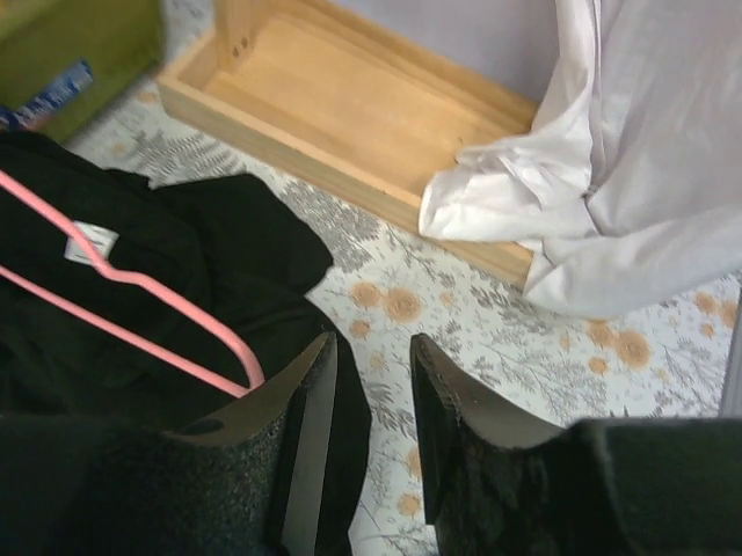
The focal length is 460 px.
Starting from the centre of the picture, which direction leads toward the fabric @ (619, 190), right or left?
Right
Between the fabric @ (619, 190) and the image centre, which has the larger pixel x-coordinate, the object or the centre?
The object
